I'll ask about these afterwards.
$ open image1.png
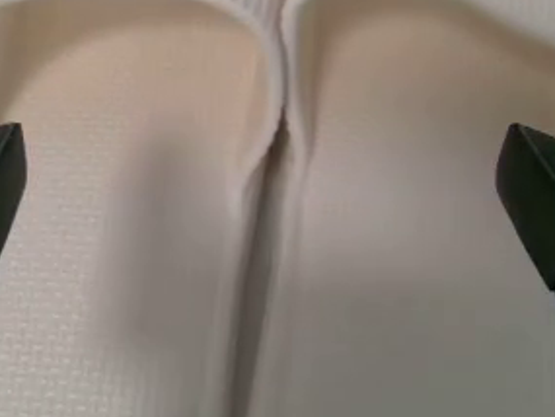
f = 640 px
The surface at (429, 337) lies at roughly 16.8 cm from the camera.
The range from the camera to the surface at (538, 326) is 17.1 cm.
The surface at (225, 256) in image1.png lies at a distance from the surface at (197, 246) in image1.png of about 0.8 cm.
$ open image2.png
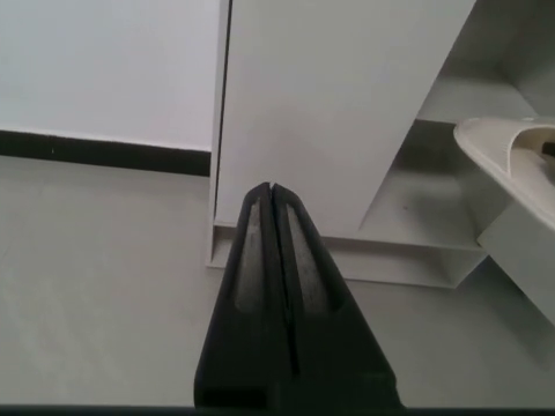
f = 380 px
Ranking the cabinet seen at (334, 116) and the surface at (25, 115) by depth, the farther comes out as the surface at (25, 115).
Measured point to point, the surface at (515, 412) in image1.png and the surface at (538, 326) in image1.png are 2.3 cm apart.
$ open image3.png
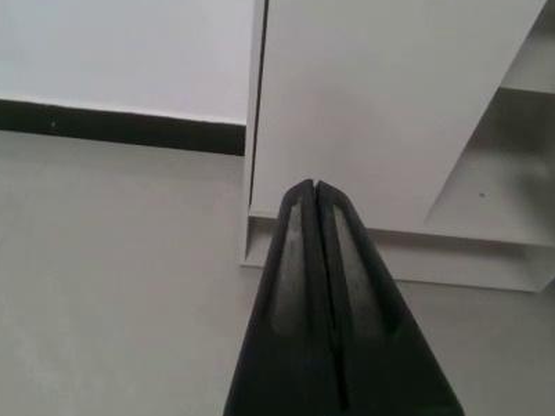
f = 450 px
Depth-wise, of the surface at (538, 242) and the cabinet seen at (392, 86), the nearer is the cabinet seen at (392, 86).
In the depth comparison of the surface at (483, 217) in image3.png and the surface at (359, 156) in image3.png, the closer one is the surface at (359, 156) in image3.png.
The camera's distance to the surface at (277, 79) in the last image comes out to 49.1 cm.
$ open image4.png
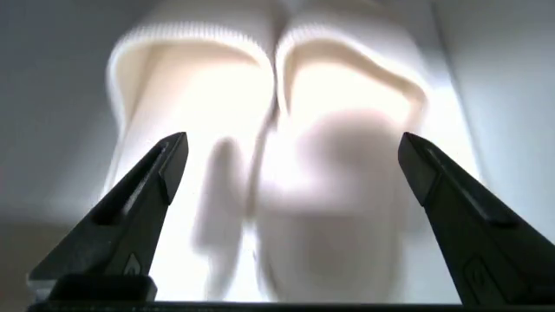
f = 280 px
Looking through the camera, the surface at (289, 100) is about 15.9 cm away.
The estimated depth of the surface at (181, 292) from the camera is 12.0 cm.
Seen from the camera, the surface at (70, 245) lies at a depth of 6.8 cm.
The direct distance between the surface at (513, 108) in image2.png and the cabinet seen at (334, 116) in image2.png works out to 32.8 cm.
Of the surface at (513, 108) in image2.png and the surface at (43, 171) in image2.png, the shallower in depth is the surface at (513, 108) in image2.png.
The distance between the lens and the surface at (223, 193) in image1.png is 18.3 cm.
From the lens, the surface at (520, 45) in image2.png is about 70.2 cm away.
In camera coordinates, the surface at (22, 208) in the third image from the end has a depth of 75.9 cm.
